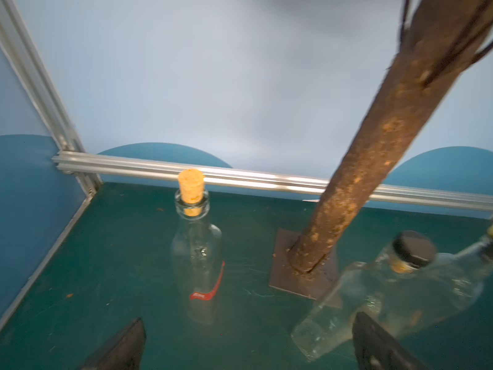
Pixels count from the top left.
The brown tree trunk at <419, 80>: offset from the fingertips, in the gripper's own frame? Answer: right 5.7 inches, up 3.7 inches, forward 5.3 inches
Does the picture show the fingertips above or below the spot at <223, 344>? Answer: above
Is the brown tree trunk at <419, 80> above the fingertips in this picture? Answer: yes
